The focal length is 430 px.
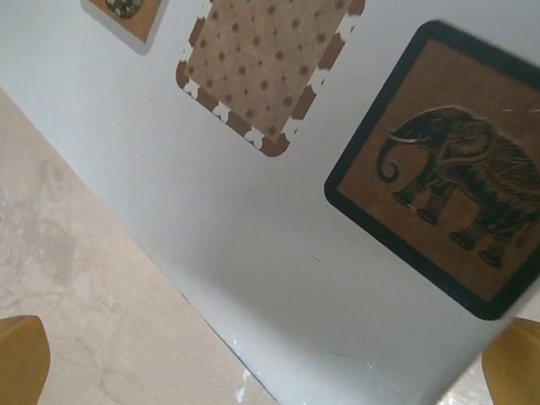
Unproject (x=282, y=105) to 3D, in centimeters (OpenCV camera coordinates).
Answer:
(0.3, -2.0, 9.0)

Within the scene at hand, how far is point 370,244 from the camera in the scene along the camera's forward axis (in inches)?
3.24

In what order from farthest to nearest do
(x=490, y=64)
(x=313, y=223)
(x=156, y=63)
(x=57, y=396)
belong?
(x=57, y=396) > (x=156, y=63) > (x=313, y=223) > (x=490, y=64)

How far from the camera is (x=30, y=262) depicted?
0.32 m

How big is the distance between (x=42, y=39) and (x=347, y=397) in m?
0.14

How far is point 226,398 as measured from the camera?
0.22m

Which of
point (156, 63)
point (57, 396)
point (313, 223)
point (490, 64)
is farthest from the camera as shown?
point (57, 396)

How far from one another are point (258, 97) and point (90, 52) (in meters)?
0.07

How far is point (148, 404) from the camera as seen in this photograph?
256 mm

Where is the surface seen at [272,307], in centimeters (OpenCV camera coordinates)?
(0.0, 2.3, 9.7)

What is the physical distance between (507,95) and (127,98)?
0.09m

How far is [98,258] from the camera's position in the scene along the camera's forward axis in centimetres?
27.3

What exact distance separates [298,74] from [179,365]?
0.20 m

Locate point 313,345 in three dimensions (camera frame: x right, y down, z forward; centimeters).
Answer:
(0.9, 3.0, 9.2)

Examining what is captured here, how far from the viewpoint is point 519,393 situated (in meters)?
0.09

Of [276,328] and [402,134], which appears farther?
[276,328]

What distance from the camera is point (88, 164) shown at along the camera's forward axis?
131 millimetres

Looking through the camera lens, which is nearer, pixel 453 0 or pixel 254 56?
pixel 453 0

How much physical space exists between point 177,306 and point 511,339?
0.18 meters

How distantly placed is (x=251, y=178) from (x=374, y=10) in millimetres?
42

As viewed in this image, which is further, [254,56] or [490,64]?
[254,56]

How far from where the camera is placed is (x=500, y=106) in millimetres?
68

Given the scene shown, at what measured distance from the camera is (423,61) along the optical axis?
7.3 cm
